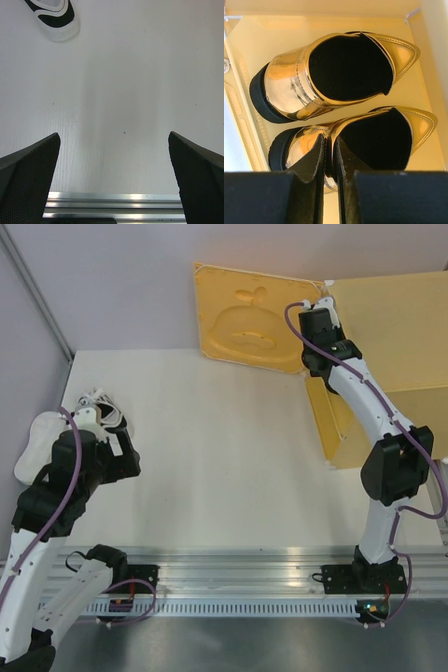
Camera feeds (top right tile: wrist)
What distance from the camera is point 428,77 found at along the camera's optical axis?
16.51 inches

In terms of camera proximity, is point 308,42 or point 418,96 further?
point 418,96

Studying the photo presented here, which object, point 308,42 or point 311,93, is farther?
point 308,42

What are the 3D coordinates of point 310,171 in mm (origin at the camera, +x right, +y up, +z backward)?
(-11, -25, -76)

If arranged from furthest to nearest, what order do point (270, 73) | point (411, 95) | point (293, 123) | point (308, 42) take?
point (411, 95)
point (308, 42)
point (293, 123)
point (270, 73)

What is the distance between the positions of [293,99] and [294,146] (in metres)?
0.045

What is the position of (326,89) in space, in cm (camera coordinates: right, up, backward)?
(-0.8, 1.8, -14.8)

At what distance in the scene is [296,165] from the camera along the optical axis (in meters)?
0.087

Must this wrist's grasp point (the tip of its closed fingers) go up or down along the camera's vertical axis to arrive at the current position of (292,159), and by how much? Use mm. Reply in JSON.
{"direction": "down", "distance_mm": 24}

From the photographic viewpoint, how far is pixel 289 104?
0.537 ft

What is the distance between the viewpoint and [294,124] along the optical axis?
221 mm

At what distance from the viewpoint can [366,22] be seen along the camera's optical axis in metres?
0.316

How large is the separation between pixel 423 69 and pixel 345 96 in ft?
1.095

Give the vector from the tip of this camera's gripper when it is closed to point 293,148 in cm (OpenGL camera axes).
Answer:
(-3.5, -1.3, -2.2)

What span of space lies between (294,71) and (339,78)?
1.59 inches

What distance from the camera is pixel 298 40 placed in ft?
0.770

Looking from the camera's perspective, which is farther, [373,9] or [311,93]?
[373,9]

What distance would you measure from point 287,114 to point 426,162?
356mm

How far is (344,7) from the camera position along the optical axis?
26.3 cm

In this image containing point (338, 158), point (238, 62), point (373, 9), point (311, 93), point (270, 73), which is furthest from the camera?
point (373, 9)

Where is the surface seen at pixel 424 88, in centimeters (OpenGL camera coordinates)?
(20.6, 5.5, -42.5)

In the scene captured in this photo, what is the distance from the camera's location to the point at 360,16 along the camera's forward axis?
12.07 inches

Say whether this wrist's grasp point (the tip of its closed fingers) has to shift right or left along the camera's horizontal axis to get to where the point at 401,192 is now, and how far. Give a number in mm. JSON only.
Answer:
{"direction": "right", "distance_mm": 16}

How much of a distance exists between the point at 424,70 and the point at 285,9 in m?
0.337

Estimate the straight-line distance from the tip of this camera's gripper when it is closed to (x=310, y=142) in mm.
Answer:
22

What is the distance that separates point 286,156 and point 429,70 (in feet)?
1.243

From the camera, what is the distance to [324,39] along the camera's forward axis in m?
0.156
